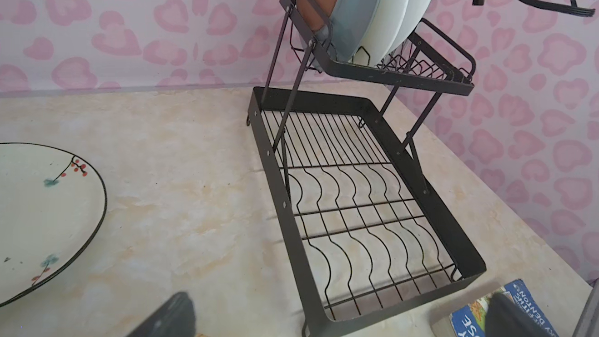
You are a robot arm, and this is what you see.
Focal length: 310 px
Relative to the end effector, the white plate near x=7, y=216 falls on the left.
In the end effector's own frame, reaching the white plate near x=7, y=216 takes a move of 361 mm left, 139 mm down and 207 mm forward.
